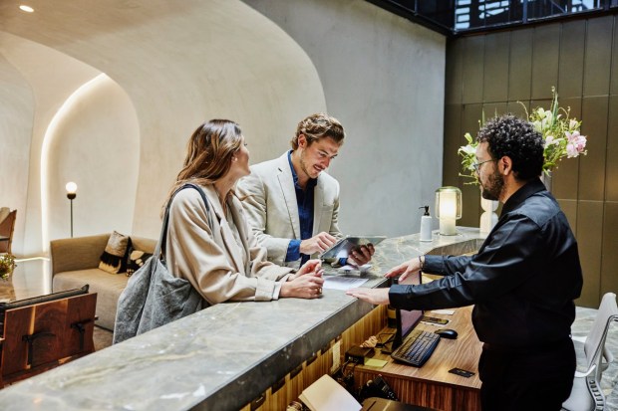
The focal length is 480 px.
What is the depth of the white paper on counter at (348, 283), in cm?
195.5
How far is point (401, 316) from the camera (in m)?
2.176
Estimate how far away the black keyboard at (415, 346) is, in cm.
203.1
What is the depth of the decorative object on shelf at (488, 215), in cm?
424.6
